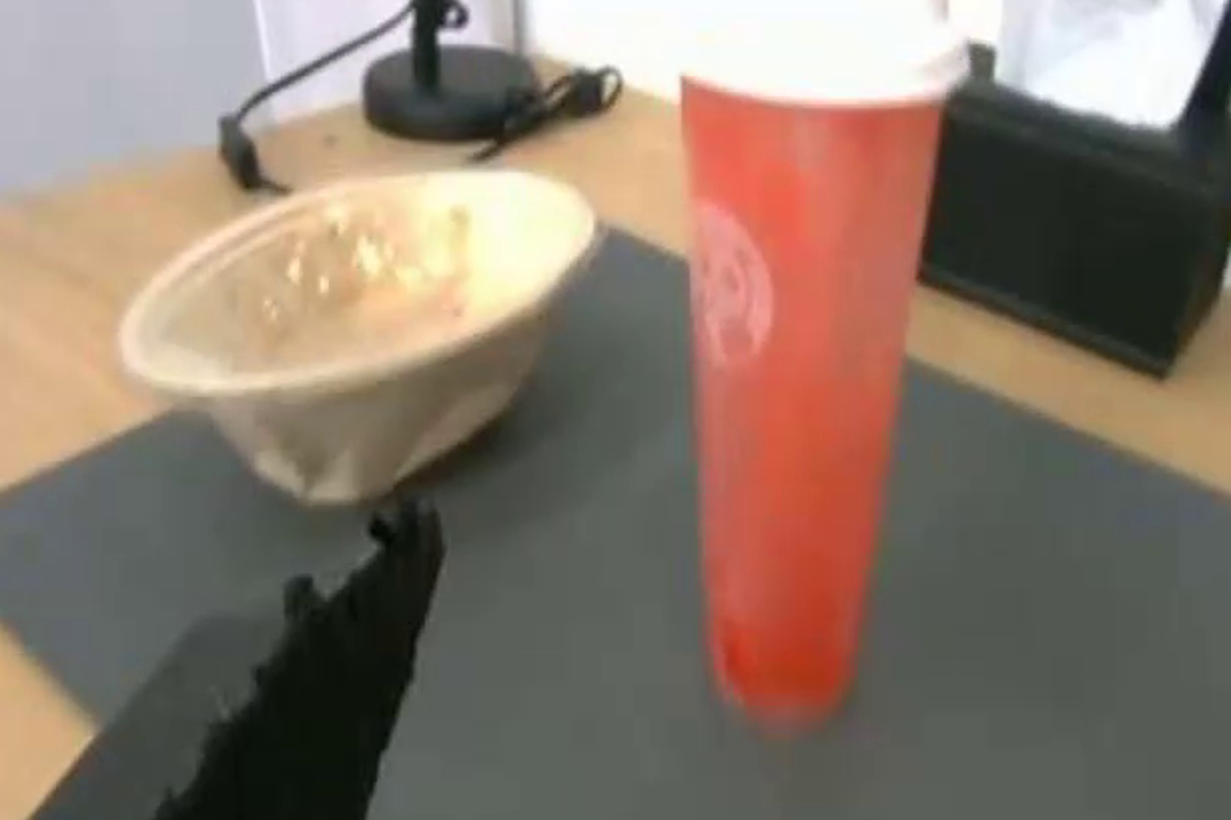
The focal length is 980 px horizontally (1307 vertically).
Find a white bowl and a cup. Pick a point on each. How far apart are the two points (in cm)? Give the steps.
White bowl: pixel (357, 323), depth ≈ 47.0 cm
Cup: pixel (810, 167), depth ≈ 25.2 cm
Offset in the image plane ≈ 20.9 cm
Depth offset = 47.0 - 25.2 = 21.8 cm
Total distance = sqrt(offset in the image plane^2 + depth offset^2) = sqrt(20.9^2 + 21.8^2) = 30.2 cm
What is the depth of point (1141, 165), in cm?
55.2
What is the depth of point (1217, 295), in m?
0.650
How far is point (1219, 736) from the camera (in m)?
0.365
